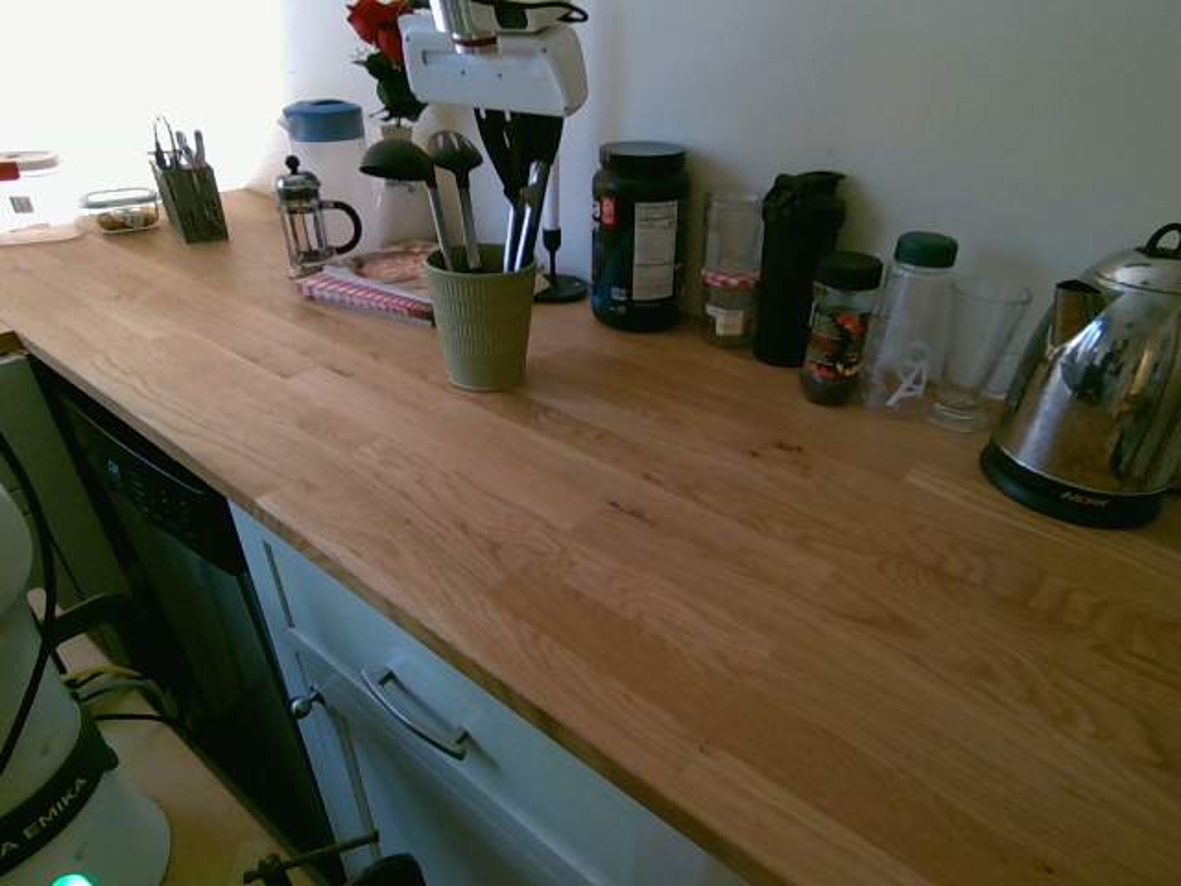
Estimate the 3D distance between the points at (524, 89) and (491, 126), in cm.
7.1
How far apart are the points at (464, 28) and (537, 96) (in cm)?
8.7
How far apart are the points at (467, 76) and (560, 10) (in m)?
0.12
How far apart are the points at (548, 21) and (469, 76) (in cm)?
11.4
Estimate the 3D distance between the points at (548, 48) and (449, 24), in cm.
9.7
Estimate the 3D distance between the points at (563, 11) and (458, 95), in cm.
14.4
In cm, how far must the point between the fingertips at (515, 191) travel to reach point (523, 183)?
1.3
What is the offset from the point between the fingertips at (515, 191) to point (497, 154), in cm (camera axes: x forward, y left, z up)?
-3.6, 1.6, 2.7
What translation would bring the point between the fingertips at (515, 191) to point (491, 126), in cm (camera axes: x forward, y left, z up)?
-5.7, 1.9, 4.8
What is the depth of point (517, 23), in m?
0.64
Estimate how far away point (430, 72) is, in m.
0.74
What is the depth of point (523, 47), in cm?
65.8
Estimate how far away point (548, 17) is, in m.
0.64
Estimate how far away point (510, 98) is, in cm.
71.3
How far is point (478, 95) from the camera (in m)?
0.73
